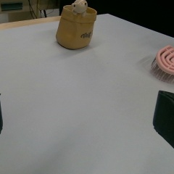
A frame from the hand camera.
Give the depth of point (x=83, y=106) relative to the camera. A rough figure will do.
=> 22 cm
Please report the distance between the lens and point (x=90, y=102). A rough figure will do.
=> 23 cm
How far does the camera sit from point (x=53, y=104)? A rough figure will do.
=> 21 cm
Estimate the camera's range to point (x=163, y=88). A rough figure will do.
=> 31 cm
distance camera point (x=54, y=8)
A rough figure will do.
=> 171 cm
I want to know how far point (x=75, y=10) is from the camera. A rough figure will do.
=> 30 cm
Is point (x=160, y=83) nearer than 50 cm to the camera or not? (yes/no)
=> yes
